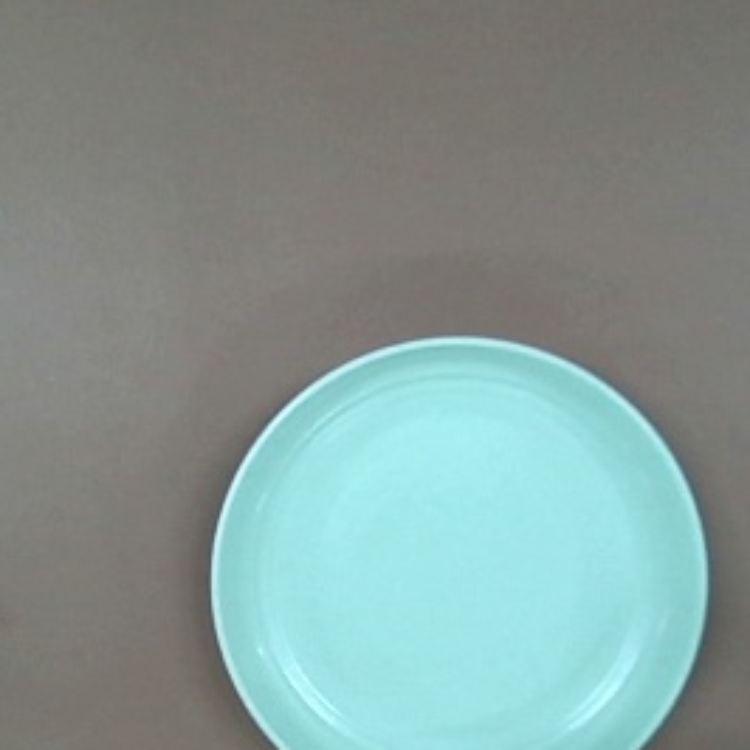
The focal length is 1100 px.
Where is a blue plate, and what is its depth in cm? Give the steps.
Pixel: (460, 556)
Endpoints: (212, 580), (706, 580)
Size in the image = 706 - 212 = 494 px
Physical size ≈ 19.8 cm
Distance from the camera = focal length · physical size / size in the image = 1100 · 19.8 / 494 = 44.1 cm
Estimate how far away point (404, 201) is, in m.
0.446
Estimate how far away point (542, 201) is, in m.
0.443
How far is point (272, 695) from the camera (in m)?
0.452
